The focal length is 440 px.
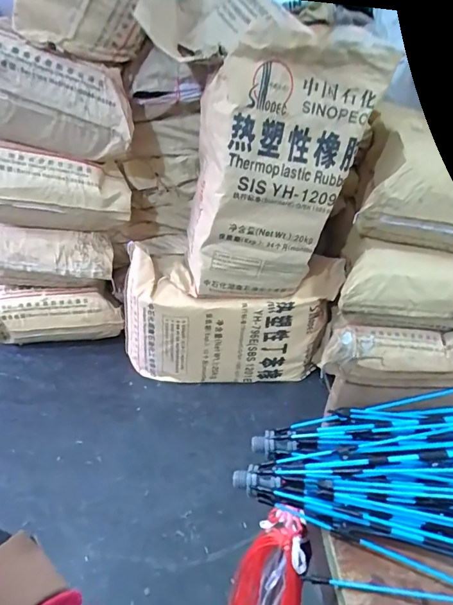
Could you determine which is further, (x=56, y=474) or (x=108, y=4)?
(x=56, y=474)

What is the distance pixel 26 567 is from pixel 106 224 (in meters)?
1.366

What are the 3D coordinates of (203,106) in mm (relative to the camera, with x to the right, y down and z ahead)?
(-62, -519, 1174)

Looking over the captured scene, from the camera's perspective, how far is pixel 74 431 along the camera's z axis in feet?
4.548

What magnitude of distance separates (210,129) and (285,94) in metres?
0.207

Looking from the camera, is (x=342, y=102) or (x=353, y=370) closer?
(x=353, y=370)

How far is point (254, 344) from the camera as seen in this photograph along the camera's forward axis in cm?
153.3

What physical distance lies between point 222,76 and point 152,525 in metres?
1.146

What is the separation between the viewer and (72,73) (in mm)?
1211

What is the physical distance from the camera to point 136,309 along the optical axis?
1.492 meters

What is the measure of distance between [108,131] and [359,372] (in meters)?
1.135

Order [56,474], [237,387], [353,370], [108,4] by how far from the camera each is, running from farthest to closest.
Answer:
1. [237,387]
2. [56,474]
3. [108,4]
4. [353,370]

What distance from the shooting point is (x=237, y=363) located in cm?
157.0

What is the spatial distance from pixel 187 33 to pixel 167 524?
55.53 inches

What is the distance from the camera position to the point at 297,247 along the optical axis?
1.354 metres

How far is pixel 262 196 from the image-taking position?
1.222 metres

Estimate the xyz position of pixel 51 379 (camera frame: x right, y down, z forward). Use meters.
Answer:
(-0.652, 0.286, 1.648)

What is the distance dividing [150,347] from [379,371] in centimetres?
125.3

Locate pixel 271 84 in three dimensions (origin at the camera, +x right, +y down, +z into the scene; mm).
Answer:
(112, -542, 1098)

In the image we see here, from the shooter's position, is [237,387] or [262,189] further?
[237,387]

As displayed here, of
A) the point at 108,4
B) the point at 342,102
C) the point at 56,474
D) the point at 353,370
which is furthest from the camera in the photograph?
the point at 56,474

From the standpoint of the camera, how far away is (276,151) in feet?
3.904

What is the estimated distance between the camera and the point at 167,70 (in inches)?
53.36
